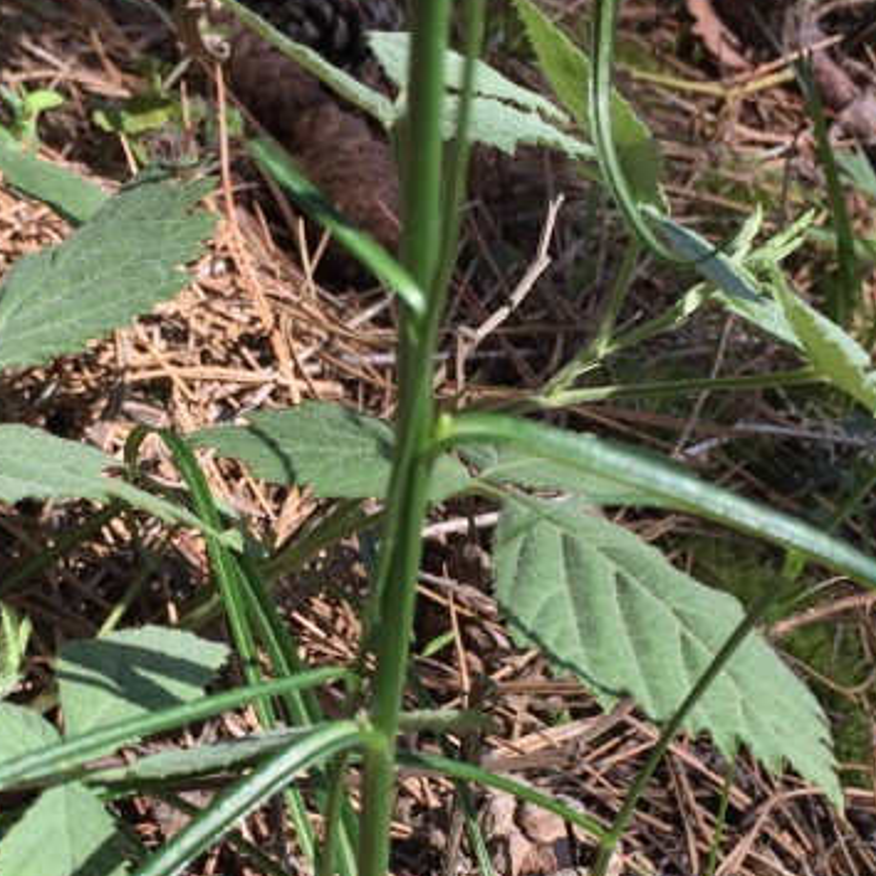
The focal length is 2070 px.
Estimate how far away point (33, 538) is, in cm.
48.4
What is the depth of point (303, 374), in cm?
54.7
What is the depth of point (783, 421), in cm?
58.6
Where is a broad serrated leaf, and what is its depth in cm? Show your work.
Position in the image: (652, 634)
Edge pixels: (498, 525), (837, 783)
Size in pixels = sqrt((837 - 498)**2 + (783 - 525)**2) = 426 px
True size ~ 7.5 cm
Distance = focal length * true size / size in pixels = 2070 * 7.5 / 426 = 36.4 cm
